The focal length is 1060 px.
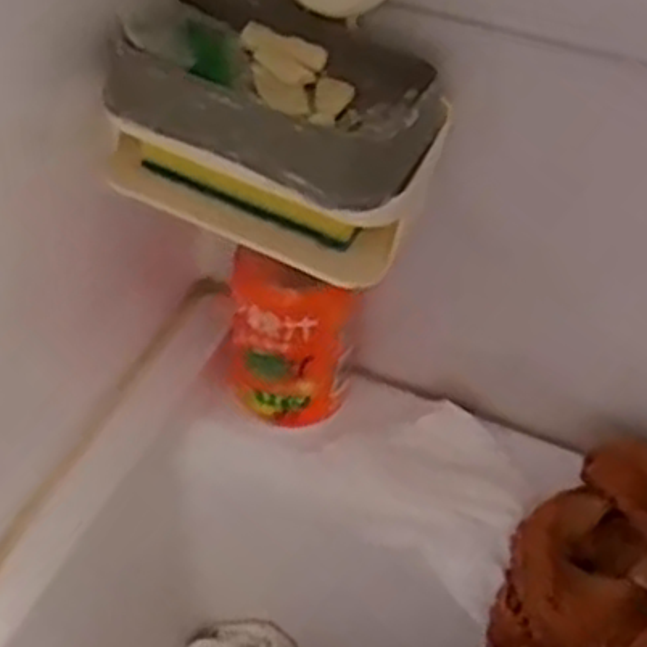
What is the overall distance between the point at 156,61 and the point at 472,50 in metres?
0.14

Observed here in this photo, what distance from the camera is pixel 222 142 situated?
15.31 inches

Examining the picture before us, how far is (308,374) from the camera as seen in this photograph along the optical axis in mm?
530

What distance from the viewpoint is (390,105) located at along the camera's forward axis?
16.75 inches

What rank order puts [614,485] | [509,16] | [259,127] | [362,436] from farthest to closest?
[362,436] → [614,485] → [509,16] → [259,127]

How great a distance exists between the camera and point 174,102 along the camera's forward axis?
0.39 metres

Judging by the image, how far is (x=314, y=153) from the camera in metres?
0.38

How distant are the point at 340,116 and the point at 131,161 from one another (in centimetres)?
9.5

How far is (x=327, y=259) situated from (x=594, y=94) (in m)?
0.13

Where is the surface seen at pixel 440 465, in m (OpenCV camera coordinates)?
(0.056, 0.069, 0.541)

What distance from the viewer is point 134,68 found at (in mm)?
395

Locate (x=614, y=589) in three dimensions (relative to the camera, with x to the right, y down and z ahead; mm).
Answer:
(121, 110, 475)

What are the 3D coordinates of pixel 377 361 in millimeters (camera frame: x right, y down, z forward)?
(28, 19, 580)

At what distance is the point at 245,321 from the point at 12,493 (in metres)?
0.14

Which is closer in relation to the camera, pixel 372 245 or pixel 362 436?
pixel 372 245

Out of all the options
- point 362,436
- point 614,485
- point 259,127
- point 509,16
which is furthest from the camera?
point 362,436

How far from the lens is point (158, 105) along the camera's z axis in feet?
1.29

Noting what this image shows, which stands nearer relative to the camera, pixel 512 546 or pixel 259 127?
pixel 259 127

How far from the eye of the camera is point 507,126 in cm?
46.6

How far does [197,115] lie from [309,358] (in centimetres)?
16.8

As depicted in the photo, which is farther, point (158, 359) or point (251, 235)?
point (158, 359)

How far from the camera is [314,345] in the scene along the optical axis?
20.30 inches

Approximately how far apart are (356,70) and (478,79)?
0.05 metres
